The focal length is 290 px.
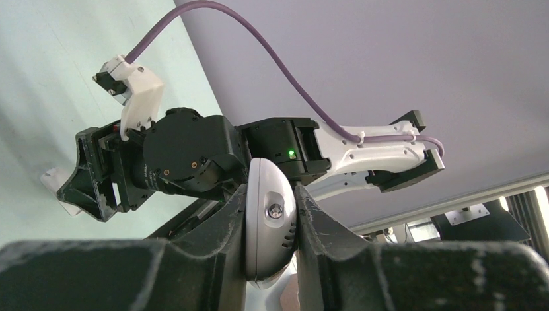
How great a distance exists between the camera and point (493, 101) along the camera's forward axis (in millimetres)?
713

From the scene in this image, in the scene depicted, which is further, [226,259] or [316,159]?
[316,159]

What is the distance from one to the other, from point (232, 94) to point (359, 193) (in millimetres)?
488

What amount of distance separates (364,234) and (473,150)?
42.2 cm

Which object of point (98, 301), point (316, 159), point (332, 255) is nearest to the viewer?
point (98, 301)

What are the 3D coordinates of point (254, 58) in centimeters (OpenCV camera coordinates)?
(-5.7, -28.2, 82.5)

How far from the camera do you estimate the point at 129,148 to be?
11.44 inches

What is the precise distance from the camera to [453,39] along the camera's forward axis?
69.9 centimetres

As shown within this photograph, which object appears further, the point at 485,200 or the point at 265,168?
the point at 485,200

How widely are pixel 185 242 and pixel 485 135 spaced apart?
0.881 metres

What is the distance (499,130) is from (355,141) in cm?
63.7

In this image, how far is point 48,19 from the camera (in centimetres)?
40.4

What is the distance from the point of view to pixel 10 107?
320mm

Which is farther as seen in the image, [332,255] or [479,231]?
[479,231]

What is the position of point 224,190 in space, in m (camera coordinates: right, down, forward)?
(-0.047, 0.034, 0.273)

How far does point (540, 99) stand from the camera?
0.689 m

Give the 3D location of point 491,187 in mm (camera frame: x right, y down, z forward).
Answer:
(595, 87, 764)

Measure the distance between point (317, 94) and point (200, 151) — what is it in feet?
2.109

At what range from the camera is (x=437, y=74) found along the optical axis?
726 mm

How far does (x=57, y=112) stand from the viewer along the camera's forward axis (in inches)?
14.49

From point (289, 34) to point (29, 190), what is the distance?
682 millimetres

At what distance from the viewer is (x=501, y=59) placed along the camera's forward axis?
2.252 feet

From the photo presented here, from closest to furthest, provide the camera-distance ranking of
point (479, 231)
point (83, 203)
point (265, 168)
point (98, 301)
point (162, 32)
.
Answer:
point (98, 301)
point (265, 168)
point (83, 203)
point (162, 32)
point (479, 231)
